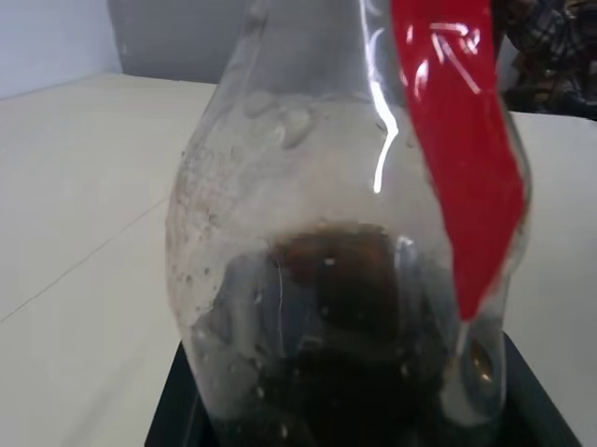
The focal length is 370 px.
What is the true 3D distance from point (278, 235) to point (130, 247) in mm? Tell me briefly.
Around 121 mm, point to point.
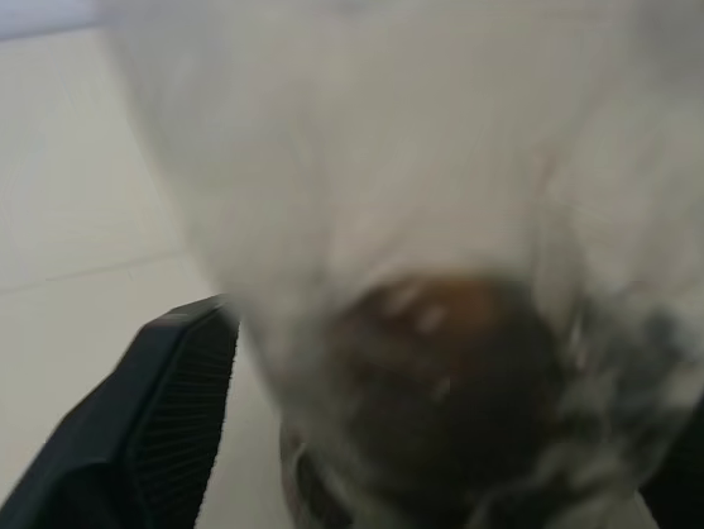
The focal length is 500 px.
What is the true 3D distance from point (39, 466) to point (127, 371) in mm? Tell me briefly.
Around 14 mm, point to point.
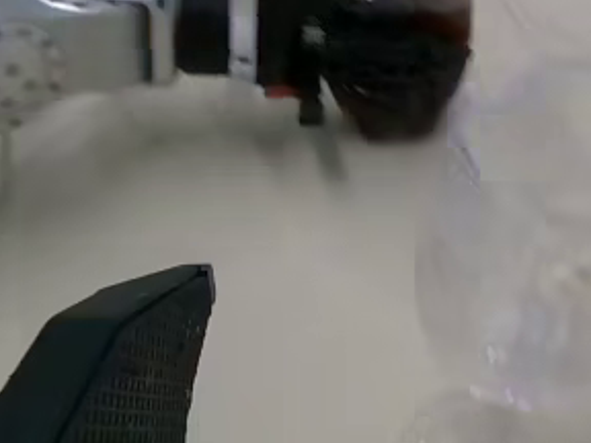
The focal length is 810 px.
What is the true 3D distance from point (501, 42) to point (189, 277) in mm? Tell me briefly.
Around 432 mm, point to point.
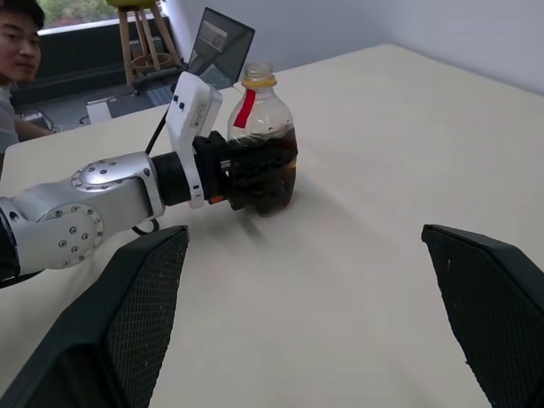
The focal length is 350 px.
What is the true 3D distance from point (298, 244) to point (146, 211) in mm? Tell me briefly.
Around 147 mm, point to point.
